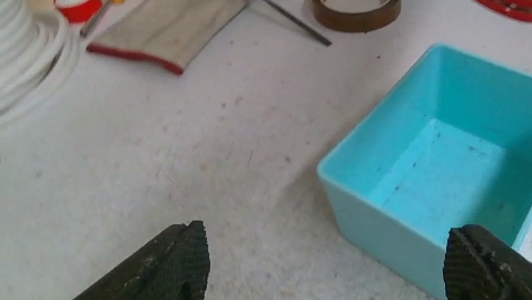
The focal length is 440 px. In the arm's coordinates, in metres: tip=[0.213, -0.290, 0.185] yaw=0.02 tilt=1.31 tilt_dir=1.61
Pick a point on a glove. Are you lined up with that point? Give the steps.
Glove: pixel (187, 9)
Going straight down, the gripper lands: below the image
Gap right in the image: about -0.170 m
Gap up in the image: about 0.373 m
Image right, in the arm's axes = (cos(yaw), sin(yaw)) = (cos(0.02), sin(0.02)) = (1.000, 0.020)
Image up, in the arm's axes = (-sin(yaw), cos(yaw)) = (-0.020, 1.000)
Move = gap right * image right + gap up * image up = -0.170 * (1.000, 0.020) + 0.373 * (-0.020, 1.000) = (-0.177, 0.370) m
New position = tip + move = (0.213, -0.290) + (-0.177, 0.370) = (0.036, 0.080) m
Distance to move = sqrt((-0.177)^2 + 0.370^2) = 0.410 m
Lined up (within 0.02 m)? 0.410 >= 0.02, so no
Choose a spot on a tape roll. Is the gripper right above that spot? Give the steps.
Tape roll: pixel (356, 1)
Going straight down, the gripper lands: below the image
Gap right in the image: about 0.016 m
Gap up in the image: about 0.392 m
Image right, in the arm's axes = (cos(yaw), sin(yaw)) = (cos(0.02), sin(0.02)) = (1.000, 0.020)
Image up, in the arm's axes = (-sin(yaw), cos(yaw)) = (-0.020, 1.000)
Move = gap right * image right + gap up * image up = 0.016 * (1.000, 0.020) + 0.392 * (-0.020, 1.000) = (0.008, 0.392) m
New position = tip + move = (0.213, -0.290) + (0.008, 0.392) = (0.221, 0.102) m
Distance to move = sqrt(0.008^2 + 0.392^2) = 0.392 m
Lined up (within 0.02 m)? 0.392 >= 0.02, so no
